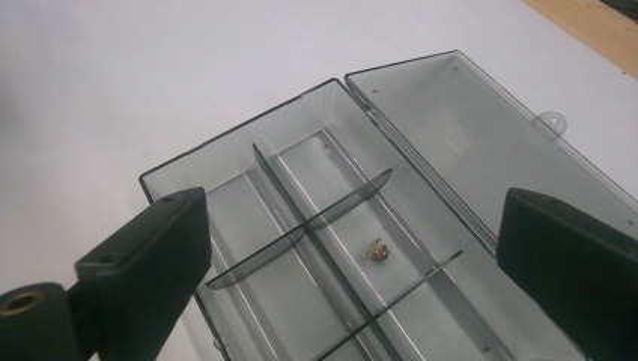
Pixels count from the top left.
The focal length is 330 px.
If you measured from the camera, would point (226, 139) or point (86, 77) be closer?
point (226, 139)
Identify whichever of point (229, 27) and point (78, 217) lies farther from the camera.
point (229, 27)
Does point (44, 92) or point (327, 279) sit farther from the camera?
point (44, 92)
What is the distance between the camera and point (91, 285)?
roughly 2.2 inches
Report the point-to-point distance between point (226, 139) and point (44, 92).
roughly 6.9 inches
